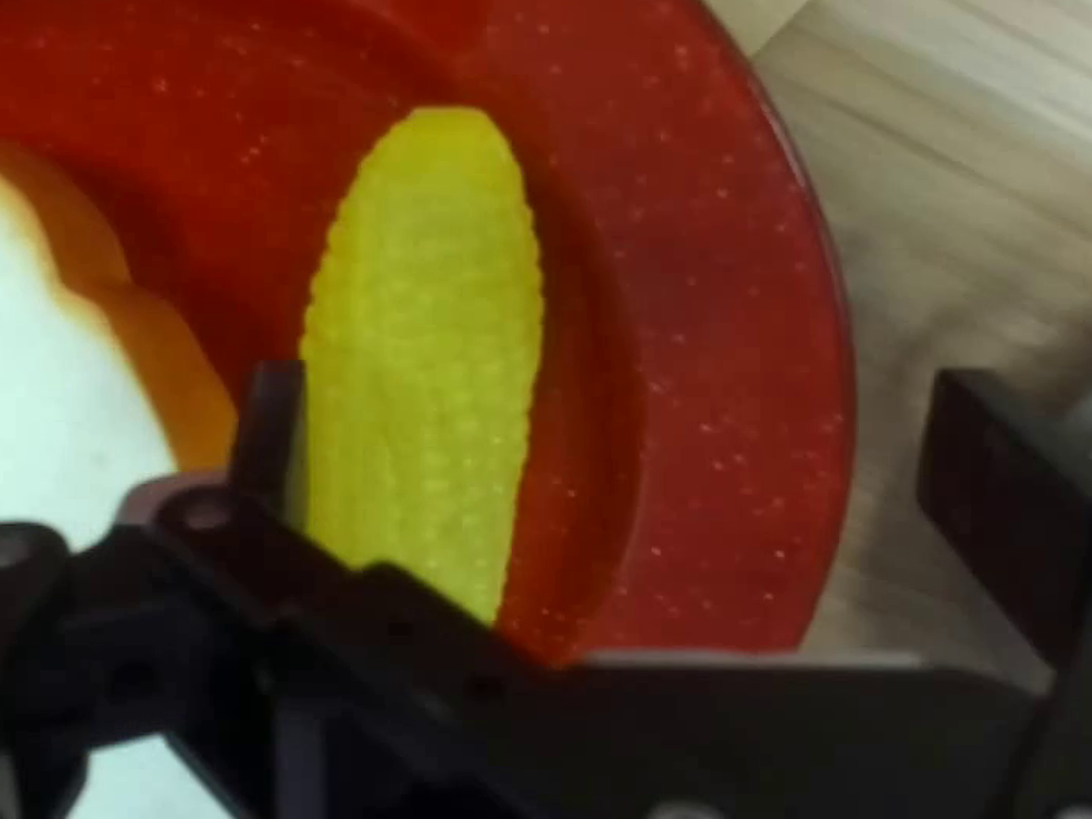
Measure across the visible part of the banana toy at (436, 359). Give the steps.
Real size ≈ 3.9 cm
Opposite edges: (299, 341), (538, 373)
Size in the image = √((538 - 299)² + (373 - 341)²) = 241 px
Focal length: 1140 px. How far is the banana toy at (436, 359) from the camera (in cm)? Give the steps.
Depth = focal length · real size / size in the image = 1140 · 3.9 / 241 = 18.4 cm
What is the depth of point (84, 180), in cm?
20.1
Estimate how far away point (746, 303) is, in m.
0.190
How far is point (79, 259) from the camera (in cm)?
18.1
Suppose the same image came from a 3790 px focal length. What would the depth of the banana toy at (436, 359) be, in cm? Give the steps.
Depth = focal length · real size / size in the image = 3790 · 3.9 / 241 = 61.3 cm
